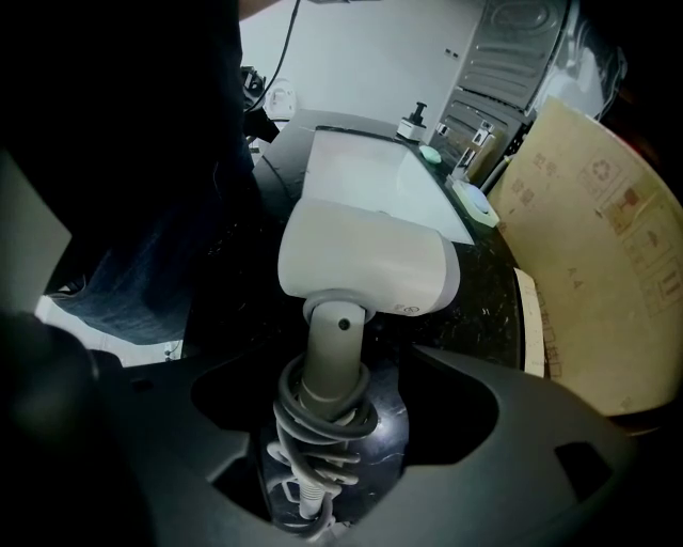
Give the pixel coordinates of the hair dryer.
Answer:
[367, 266]

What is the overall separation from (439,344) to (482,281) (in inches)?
4.72

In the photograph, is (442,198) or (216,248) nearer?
(216,248)

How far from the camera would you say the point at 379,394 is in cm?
10.0

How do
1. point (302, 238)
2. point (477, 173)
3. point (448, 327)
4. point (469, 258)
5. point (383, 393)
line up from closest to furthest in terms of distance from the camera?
point (302, 238) → point (383, 393) → point (448, 327) → point (469, 258) → point (477, 173)

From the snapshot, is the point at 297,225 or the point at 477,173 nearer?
the point at 297,225

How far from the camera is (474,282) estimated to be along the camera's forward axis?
165 mm

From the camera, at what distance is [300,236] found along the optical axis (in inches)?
3.05

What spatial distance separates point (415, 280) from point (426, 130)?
0.670 meters

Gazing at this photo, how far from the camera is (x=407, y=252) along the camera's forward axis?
0.088 meters

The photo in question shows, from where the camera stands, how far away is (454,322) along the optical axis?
0.444ft

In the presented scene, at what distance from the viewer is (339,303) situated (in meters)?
0.091

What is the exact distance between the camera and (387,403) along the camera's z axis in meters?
0.097

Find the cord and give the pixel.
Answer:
(322, 426)

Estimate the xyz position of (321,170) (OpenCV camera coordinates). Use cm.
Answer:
(-3.4, -18.4, 26.9)

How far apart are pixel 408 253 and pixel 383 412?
0.115 meters

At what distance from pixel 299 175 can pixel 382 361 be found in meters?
0.269

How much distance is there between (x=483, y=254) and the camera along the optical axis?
0.198 m

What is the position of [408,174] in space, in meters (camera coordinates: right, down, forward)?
(0.177, -0.247, 0.364)
